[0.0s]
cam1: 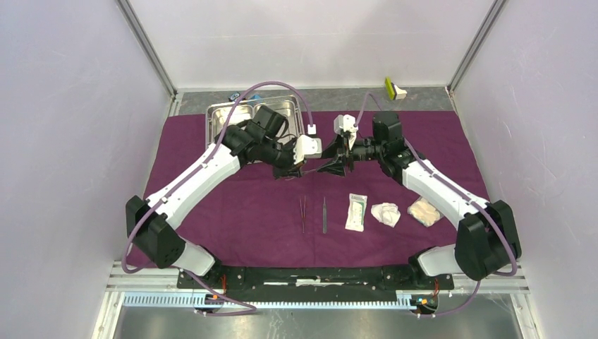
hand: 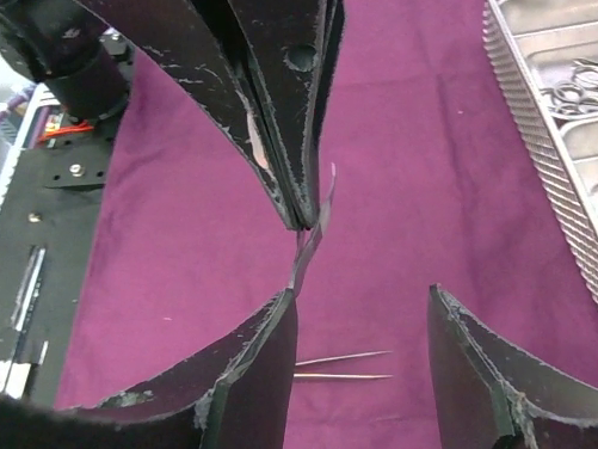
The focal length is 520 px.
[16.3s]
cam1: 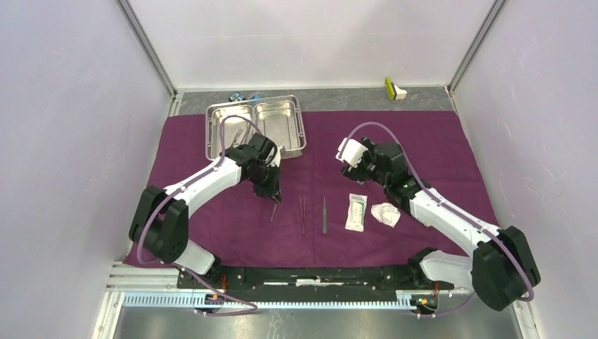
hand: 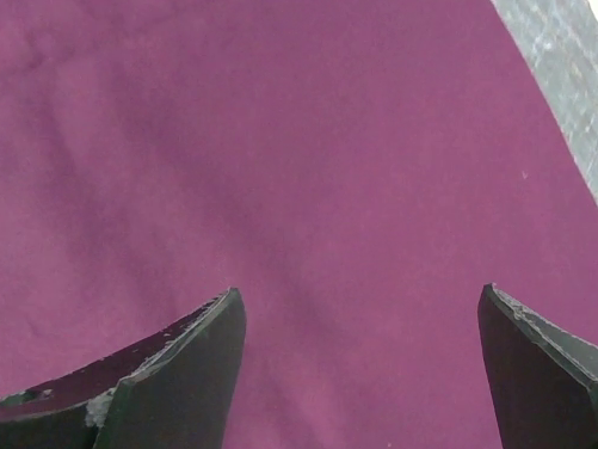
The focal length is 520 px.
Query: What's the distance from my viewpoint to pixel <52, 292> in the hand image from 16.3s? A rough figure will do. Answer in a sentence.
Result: From the look of it, pixel <52, 292> in the hand image from 16.3s is 237 mm from the camera.
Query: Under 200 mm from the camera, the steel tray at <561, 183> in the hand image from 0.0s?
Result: no
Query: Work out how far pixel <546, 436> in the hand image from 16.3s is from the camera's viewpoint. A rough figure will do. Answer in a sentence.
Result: The distance between the camera and pixel <546, 436> in the hand image from 16.3s comes out to 88 mm.
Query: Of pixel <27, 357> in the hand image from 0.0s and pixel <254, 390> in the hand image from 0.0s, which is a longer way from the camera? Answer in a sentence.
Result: Of pixel <27, 357> in the hand image from 0.0s and pixel <254, 390> in the hand image from 0.0s, the one farther from the camera is pixel <27, 357> in the hand image from 0.0s.
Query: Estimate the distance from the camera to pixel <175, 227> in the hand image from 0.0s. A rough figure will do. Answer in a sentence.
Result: The distance between the camera and pixel <175, 227> in the hand image from 0.0s comes out to 443 mm.
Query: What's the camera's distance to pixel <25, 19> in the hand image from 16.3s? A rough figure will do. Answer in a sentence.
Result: The camera is separated from pixel <25, 19> in the hand image from 16.3s by 247 mm.
